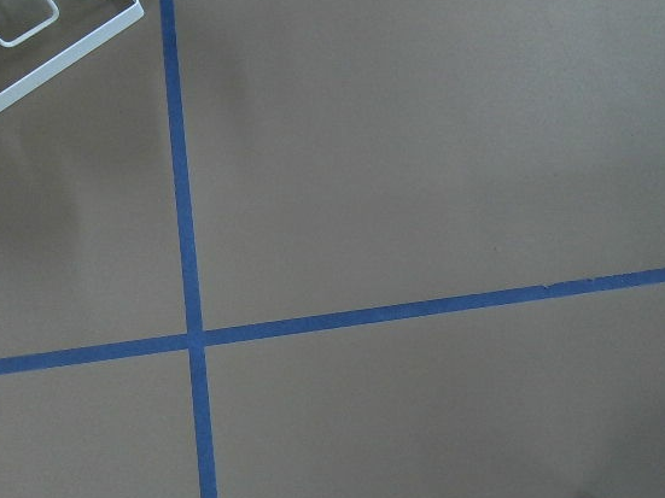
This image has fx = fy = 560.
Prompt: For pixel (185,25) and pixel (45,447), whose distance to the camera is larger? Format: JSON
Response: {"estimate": "pixel (185,25)"}

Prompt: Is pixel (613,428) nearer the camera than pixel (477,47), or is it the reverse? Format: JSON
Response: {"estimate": "pixel (613,428)"}

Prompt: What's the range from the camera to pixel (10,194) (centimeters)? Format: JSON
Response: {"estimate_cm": 38.2}

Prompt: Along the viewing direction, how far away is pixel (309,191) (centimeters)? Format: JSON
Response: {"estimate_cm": 38.8}

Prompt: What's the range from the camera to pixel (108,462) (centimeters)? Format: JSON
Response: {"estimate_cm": 34.6}

